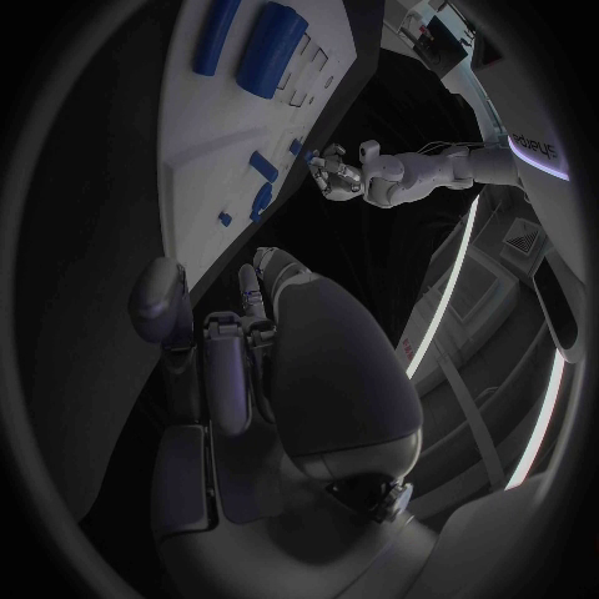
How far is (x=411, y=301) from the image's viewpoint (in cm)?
125.3

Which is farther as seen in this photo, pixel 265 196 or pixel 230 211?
pixel 265 196

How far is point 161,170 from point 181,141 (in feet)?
0.069

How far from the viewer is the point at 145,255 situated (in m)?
0.113

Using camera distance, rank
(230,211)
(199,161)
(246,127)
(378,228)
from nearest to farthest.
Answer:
(199,161), (246,127), (230,211), (378,228)

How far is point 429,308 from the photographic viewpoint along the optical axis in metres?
3.746

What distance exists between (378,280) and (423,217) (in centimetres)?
58.7

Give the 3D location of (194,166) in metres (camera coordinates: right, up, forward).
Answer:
(-0.075, 0.078, 0.096)

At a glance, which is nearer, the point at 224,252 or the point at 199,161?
the point at 199,161

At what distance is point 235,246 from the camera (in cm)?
39.5

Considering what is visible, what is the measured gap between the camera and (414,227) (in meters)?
1.021

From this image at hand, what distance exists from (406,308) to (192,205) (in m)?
1.540

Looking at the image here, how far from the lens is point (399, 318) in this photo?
4.135 feet

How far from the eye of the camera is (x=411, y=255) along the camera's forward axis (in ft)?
3.575

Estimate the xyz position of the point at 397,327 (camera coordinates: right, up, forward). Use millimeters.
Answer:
(874, -195, 1283)

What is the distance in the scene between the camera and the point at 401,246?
1029 millimetres

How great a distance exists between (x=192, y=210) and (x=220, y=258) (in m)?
0.222

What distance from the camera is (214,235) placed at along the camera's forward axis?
217 mm

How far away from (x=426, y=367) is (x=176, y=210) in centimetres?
371.8

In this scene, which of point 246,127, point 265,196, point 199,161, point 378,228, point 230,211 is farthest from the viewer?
point 378,228

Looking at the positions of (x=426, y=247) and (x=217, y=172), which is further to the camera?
(x=426, y=247)

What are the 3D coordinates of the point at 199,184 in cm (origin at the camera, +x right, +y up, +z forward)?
(-8.1, 7.7, 11.4)
